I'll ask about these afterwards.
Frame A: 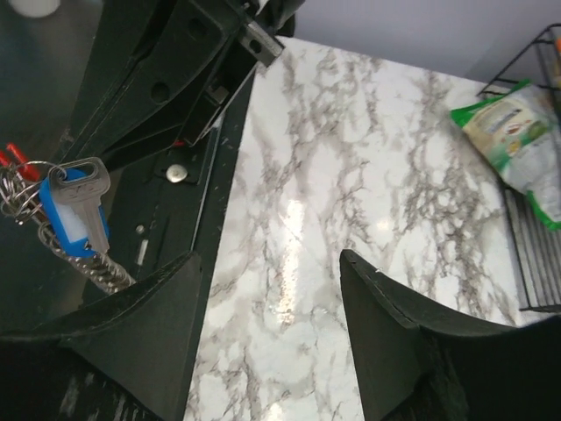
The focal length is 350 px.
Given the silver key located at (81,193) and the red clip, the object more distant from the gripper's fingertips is the red clip.
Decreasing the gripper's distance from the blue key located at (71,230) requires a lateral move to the left.
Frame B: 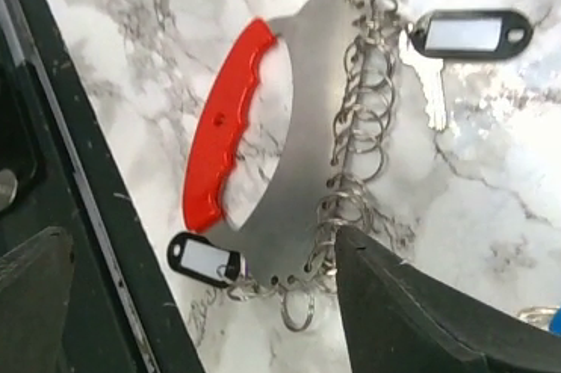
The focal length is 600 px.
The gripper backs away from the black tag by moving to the left.
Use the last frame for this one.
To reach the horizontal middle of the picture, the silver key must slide left.
